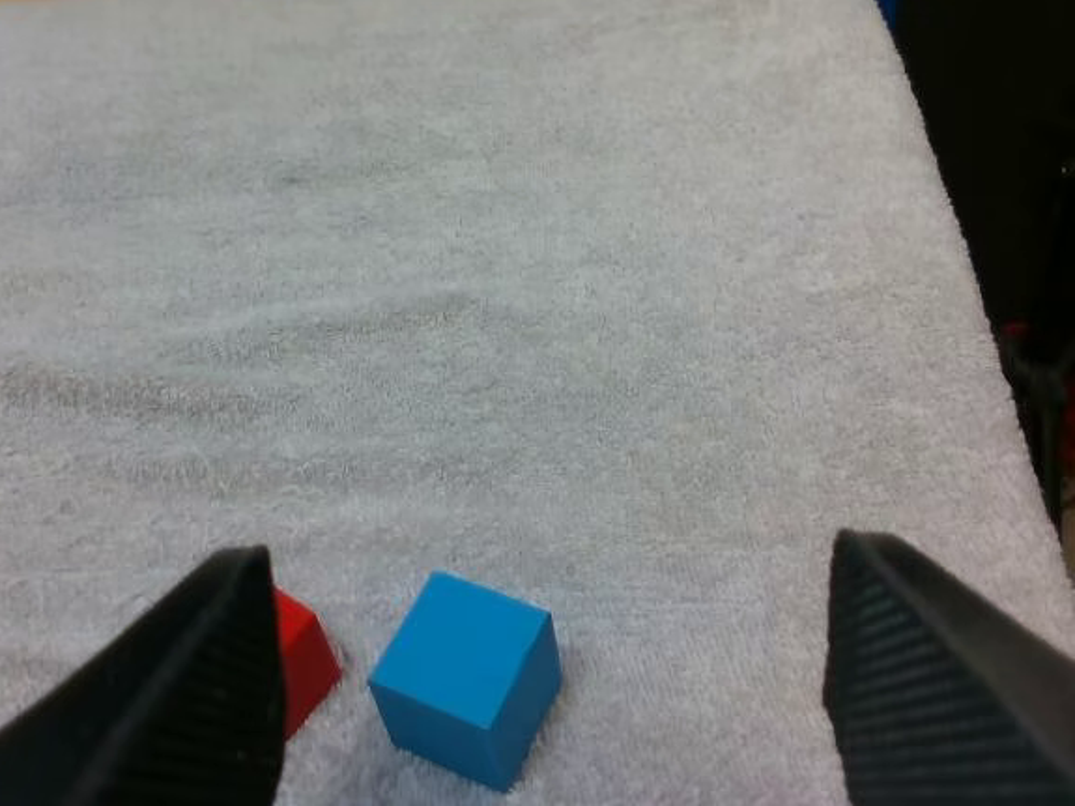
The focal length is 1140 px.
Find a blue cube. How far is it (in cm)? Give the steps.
Location: (460, 679)
Edges: (428, 760), (506, 596)
Apparent size = sqrt((506 - 428)**2 + (760 - 596)**2) = 182 px
Physical size ~ 5.3 cm
Distance = focal length * physical size / apparent size = 1140 * 5.3 / 182 = 33.2 cm
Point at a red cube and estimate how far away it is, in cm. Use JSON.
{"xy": [309, 655], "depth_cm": 33.3}
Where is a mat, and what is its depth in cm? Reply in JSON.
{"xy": [440, 283], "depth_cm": 47.1}
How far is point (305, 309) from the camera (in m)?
0.468
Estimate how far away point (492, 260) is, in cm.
47.7
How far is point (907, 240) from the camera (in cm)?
46.1
